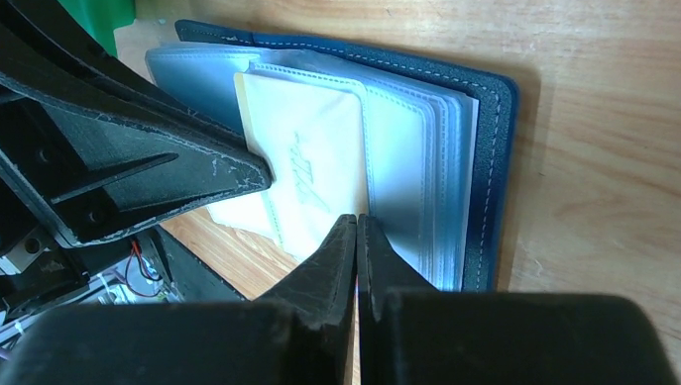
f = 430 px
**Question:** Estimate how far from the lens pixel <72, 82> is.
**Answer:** 5.8 inches

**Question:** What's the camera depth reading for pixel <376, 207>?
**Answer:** 5.6 inches

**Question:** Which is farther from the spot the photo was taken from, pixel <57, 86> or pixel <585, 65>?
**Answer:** Pixel <57, 86>

